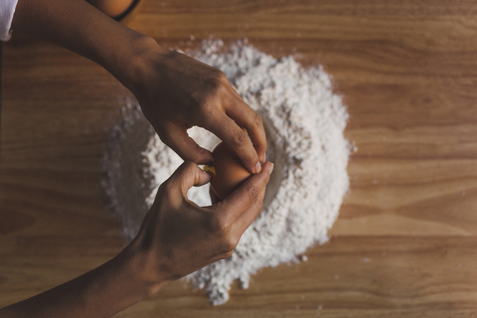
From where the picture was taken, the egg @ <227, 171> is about 482 mm away.
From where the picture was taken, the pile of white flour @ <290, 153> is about 573 mm away.
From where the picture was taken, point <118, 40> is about 479 mm away.
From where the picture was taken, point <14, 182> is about 616 mm away.
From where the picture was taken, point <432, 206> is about 616 mm away.
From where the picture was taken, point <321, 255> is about 608 mm away.
